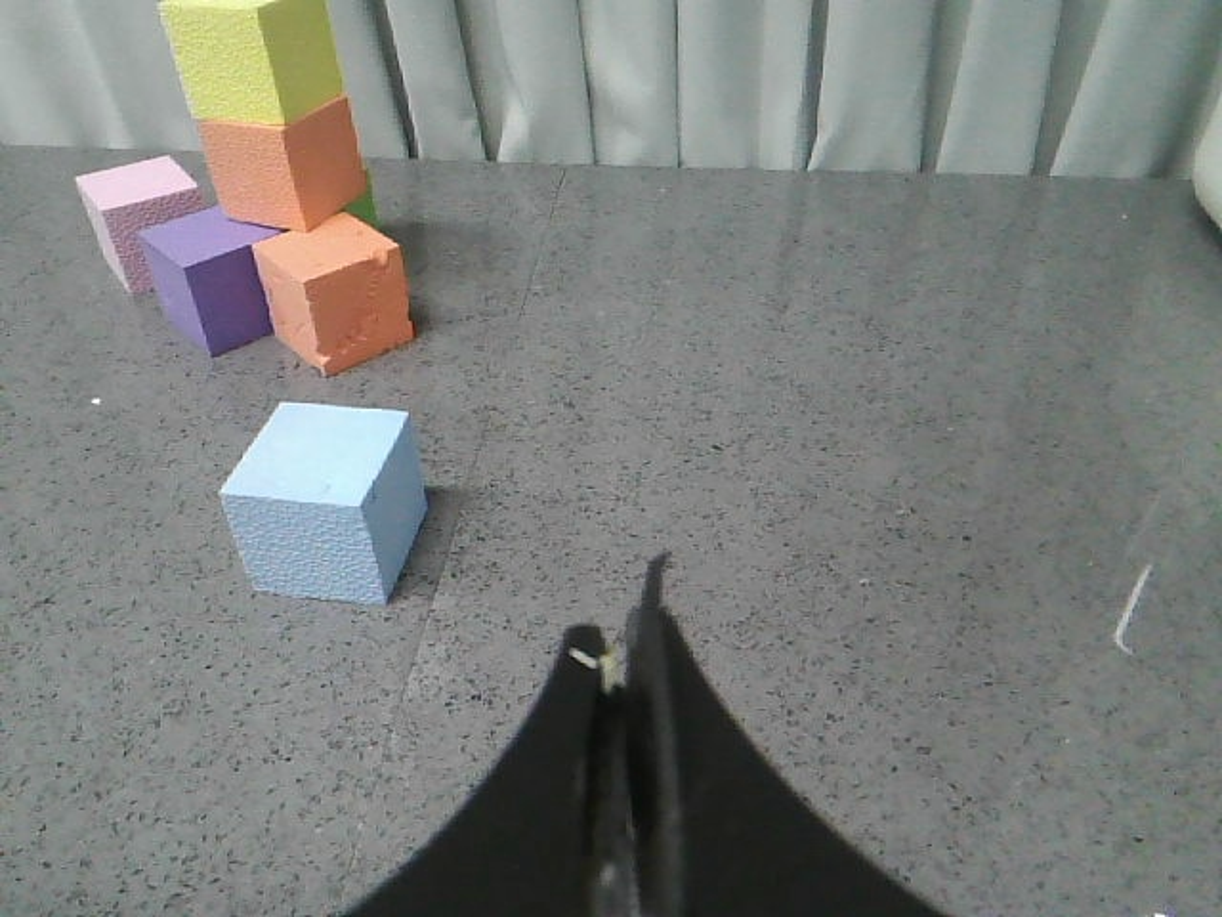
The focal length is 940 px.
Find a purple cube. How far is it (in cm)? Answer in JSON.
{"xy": [201, 262], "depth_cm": 52.2}
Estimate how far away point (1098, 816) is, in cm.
32.9
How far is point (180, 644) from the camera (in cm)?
39.1
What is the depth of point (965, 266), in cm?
63.3
